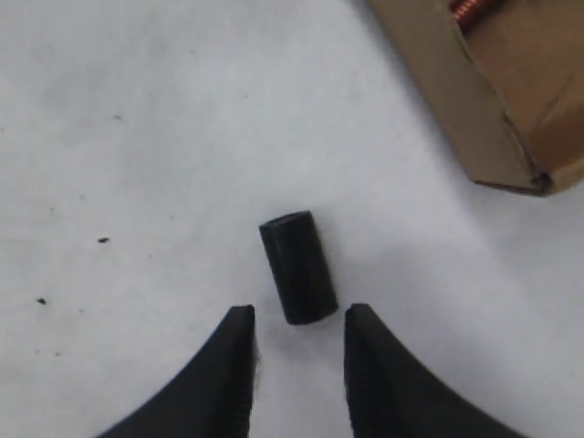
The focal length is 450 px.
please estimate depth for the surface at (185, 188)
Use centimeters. 15.9 centimeters
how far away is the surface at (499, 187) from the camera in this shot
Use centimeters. 12.7 centimeters
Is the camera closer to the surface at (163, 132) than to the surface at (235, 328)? no
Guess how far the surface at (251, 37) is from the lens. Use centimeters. 15.0 centimeters
